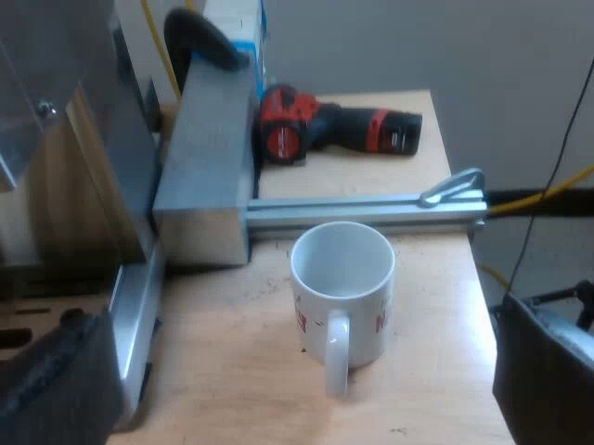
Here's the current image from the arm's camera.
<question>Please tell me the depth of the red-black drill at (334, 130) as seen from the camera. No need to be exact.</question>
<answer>Around 26 inches.</answer>
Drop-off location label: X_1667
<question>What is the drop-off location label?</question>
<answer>The drop-off location label is X_1667.</answer>
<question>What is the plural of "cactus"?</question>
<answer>The plural of "cactus" is "cacti" or "cactuses".</answer>
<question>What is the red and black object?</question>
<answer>It is a cordless power drill.</answer>
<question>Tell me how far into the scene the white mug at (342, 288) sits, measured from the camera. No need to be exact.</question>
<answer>Maybe 20 inches.</answer>
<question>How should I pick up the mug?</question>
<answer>Grip its handle and keep it upright</answer>
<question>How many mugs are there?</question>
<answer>Just one</answer>
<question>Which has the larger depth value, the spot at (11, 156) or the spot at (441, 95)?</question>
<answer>The spot at (441, 95) sits farther back.</answer>
